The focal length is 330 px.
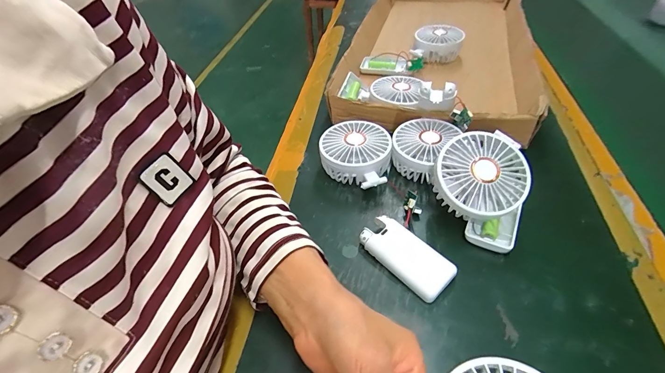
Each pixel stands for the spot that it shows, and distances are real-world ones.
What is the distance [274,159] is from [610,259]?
382 mm

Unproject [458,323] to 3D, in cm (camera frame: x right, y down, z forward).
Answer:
(10.8, 11.8, 27.9)

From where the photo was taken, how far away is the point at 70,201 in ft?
0.475

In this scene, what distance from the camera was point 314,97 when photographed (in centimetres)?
56.4

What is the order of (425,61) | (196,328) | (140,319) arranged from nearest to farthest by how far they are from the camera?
(140,319), (196,328), (425,61)

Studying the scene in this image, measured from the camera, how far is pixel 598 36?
34.24 inches

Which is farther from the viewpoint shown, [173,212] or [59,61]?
[173,212]

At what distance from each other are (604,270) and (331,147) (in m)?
0.298

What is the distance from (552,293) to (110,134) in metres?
0.352

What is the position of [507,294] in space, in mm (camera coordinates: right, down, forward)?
(157, 97, 293)

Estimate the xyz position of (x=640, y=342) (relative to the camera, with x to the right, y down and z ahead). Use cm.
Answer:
(24.5, 12.5, 26.1)

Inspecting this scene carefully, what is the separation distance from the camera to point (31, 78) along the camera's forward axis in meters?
0.131

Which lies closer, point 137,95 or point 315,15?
point 137,95

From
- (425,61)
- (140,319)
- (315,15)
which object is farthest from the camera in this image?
(315,15)

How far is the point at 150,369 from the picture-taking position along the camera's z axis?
168 mm

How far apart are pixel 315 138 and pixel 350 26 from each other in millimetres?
472

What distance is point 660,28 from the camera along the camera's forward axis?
716mm

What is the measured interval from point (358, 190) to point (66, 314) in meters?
0.298

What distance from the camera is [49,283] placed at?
0.145m

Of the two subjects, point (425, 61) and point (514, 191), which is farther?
point (425, 61)

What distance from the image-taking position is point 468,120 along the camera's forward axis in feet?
1.277

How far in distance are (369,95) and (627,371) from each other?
1.322 feet

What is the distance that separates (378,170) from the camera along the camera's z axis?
1.259ft
